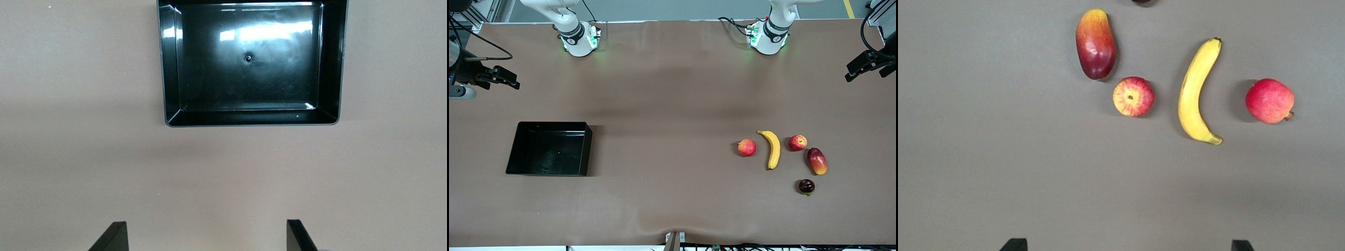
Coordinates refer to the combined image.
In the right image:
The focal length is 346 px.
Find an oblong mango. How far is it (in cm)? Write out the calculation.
Location: (1096, 44)
Endpoints: (1087, 11), (1104, 78)
Span in pixels = √((1104 - 1087)² + (78 - 11)²) = 69 px
Physical span ≈ 11.9 cm
Depth = focal length · physical span / span in pixels = 346 · 11.9 / 69 = 59.7 cm
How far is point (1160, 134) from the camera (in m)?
0.65
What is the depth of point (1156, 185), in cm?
66.6
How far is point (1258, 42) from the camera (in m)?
0.62
